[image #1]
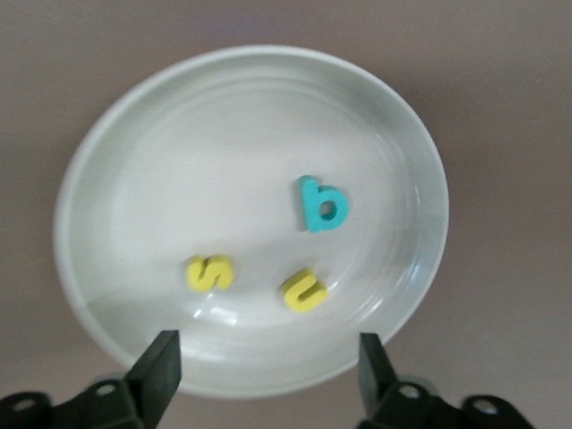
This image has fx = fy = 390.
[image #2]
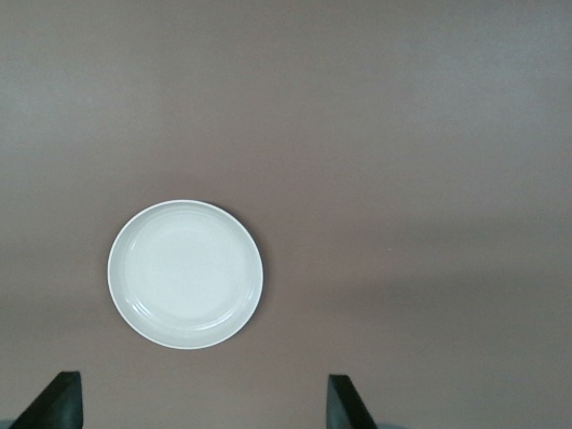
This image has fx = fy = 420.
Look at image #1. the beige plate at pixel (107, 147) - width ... 8 in.
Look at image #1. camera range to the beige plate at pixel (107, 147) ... 7 in.
